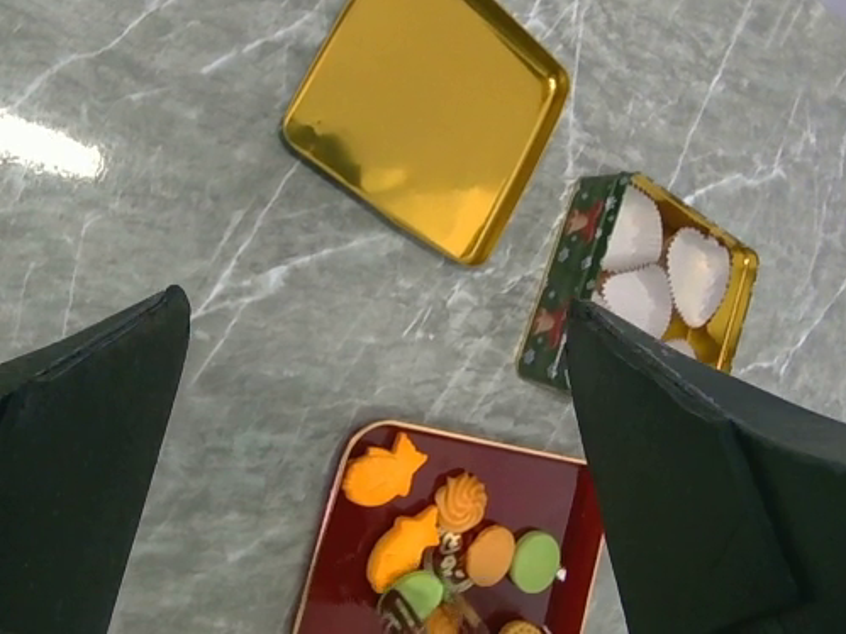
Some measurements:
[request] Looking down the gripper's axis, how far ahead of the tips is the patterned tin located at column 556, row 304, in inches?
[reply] 7 in
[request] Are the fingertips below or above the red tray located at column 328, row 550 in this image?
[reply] above
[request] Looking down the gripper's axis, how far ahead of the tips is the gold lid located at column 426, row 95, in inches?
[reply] 11 in
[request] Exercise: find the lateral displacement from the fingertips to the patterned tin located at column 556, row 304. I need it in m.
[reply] right: 0.12 m
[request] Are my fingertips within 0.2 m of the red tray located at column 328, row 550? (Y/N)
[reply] N
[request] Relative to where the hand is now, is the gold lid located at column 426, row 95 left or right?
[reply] right
